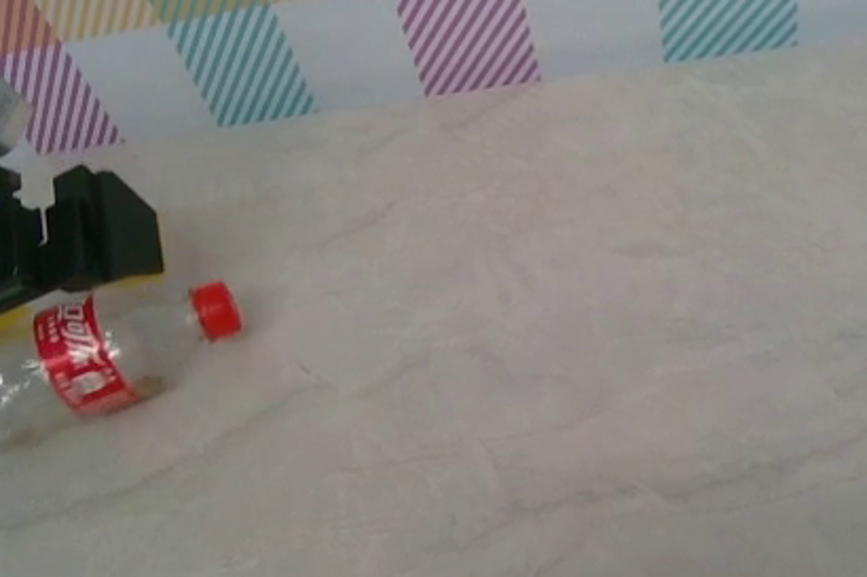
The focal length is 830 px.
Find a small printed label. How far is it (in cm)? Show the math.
Pixel: (89, 383)
Edges: (55, 307), (106, 414)
Span in the image = √((106 − 55)² + (414 − 307)²) = 119 px
Actual span ≈ 5.9 cm
Depth = focal length × actual span ÷ span in the image = 830 × 5.9 ÷ 119 = 41.2 cm
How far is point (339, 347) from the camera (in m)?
0.452
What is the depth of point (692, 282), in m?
0.423
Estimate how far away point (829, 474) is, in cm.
33.9
